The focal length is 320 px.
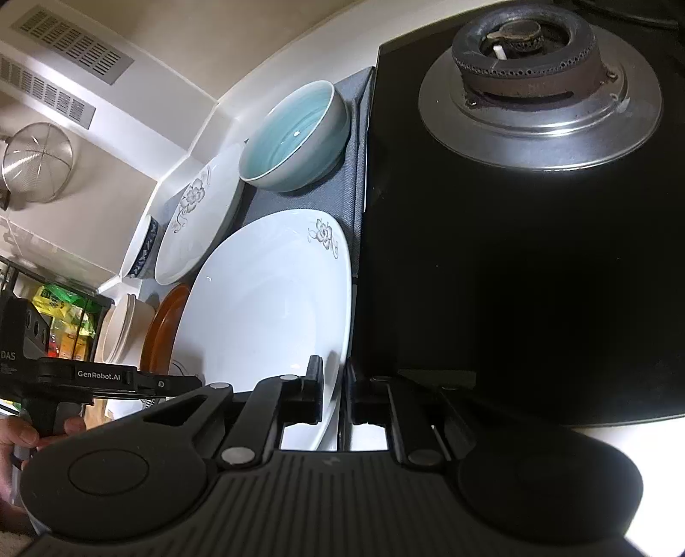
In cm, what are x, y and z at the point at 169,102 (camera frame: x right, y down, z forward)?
(-29.7, -33.4, 45.8)

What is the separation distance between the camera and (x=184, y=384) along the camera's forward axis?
0.228 meters

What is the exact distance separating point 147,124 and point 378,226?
476 millimetres

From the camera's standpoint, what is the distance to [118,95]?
37.9 cm

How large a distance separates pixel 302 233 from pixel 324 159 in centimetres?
7.3

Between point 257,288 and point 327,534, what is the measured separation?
0.210m

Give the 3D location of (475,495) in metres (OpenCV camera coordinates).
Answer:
(0.025, 0.036, 0.042)

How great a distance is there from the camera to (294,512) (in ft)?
0.134

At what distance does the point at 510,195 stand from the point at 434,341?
0.092 m

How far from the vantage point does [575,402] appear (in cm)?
9.9

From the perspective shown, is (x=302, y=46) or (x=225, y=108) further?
(x=225, y=108)

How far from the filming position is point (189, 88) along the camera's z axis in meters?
0.486

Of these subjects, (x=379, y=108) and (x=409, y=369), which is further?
(x=379, y=108)

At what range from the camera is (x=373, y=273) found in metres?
0.195

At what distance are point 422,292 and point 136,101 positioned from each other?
559 millimetres

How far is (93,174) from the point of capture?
1.519ft

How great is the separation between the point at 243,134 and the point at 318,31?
0.708 ft

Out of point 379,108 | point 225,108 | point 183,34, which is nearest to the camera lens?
point 379,108

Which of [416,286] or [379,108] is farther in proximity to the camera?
[379,108]

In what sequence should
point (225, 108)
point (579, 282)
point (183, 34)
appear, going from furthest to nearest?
point (225, 108), point (183, 34), point (579, 282)

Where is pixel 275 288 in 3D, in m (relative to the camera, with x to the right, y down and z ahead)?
(-0.040, 0.003, 0.224)

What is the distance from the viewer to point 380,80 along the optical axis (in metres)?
0.278

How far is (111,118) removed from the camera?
1.321 ft
